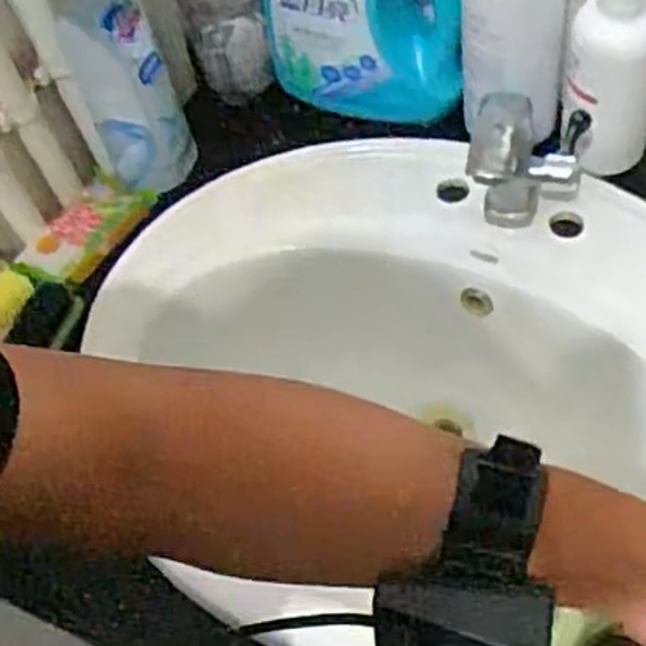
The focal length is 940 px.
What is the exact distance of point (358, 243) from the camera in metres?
0.793

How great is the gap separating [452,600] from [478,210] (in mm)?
476

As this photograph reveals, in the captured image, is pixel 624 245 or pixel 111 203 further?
pixel 111 203

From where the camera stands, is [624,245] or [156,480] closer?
[156,480]

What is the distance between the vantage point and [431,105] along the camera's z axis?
85.5 cm

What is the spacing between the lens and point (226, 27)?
85.2 cm

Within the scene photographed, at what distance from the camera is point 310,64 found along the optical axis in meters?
0.856

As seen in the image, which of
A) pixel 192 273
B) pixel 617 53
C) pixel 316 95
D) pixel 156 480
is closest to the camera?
pixel 156 480

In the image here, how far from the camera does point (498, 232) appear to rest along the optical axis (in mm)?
772

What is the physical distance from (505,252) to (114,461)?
458mm

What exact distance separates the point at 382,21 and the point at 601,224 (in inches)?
10.00

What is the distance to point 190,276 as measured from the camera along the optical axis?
796mm

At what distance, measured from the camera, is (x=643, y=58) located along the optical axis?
705 millimetres

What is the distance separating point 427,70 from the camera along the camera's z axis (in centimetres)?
83.2

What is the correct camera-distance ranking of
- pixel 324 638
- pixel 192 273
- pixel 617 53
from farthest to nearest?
pixel 192 273
pixel 617 53
pixel 324 638

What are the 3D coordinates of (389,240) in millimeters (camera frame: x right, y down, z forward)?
(56, -68, 788)

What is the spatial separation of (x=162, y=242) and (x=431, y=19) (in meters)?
0.296

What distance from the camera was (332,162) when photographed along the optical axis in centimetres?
82.3

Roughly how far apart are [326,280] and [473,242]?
5.03 inches

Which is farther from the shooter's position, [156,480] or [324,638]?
[324,638]

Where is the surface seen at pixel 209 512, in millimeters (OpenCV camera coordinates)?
(-47, 80, 397)

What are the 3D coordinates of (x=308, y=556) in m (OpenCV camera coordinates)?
(-0.006, 0.100, 0.400)

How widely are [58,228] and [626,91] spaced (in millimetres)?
479
